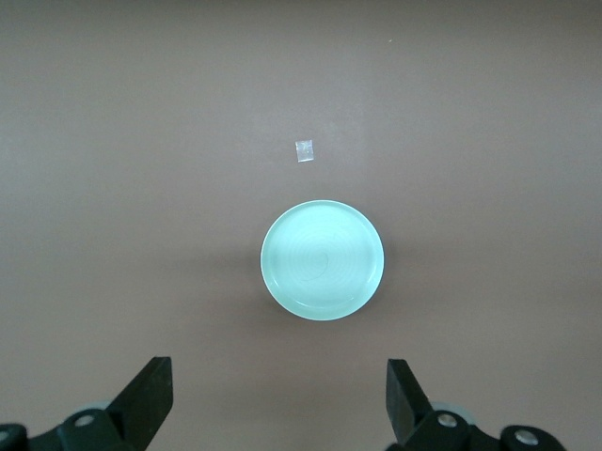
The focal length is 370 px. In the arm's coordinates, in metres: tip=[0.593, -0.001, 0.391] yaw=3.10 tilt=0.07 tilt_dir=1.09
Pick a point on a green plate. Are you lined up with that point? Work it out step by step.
Green plate: at (323, 256)
Where the gripper would land: (305, 231)
Offset right in the image ≈ 0.028 m
Offset up in the image ≈ -0.038 m
Image right, in the arm's axes = (cos(yaw), sin(yaw)) = (cos(3.10), sin(3.10)) = (-0.999, 0.042)
Image up, in the arm's axes = (-sin(yaw), cos(yaw)) = (-0.042, -0.999)
Move = offset right × image right + offset up × image up = 0.028 × (-0.999, 0.042) + (-0.038) × (-0.042, -0.999) = (-0.026, 0.039) m
New position = tip + move = (0.593, -0.001) + (-0.026, 0.039) = (0.567, 0.038) m
Length of the move = √((-0.026)² + 0.039²) = 0.047 m
Lined up (within 0.02 m)? 0.047 ≥ 0.02, so no
